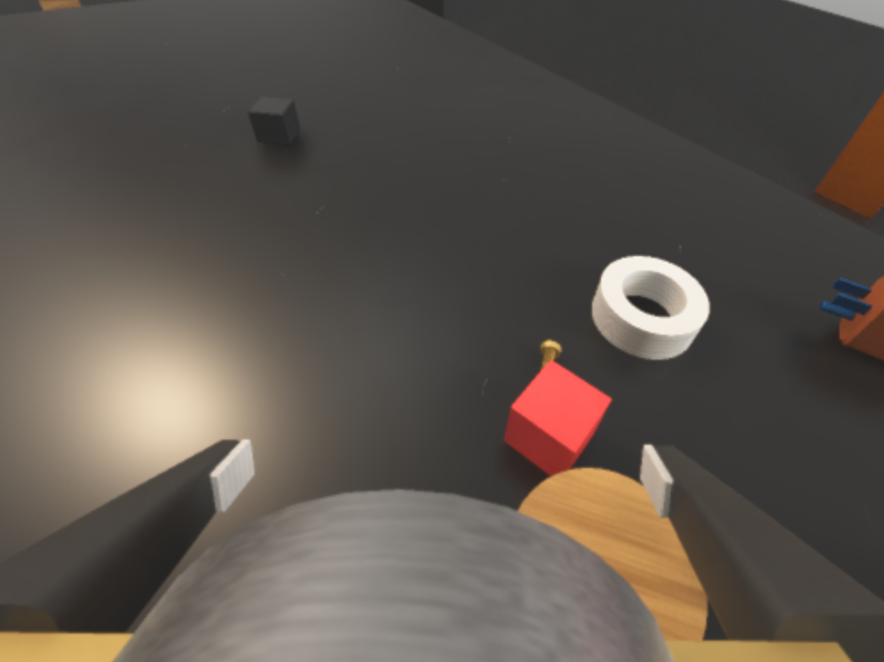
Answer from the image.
The cube at (555,419) is at a depth of 16.6 centimeters.
The hand is nearer to either the bolt or the roll of tape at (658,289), and that one is the bolt.
With respect to the gripper tips, the lateral displacement of the cube at (555,419) is 3.6 centimeters right.
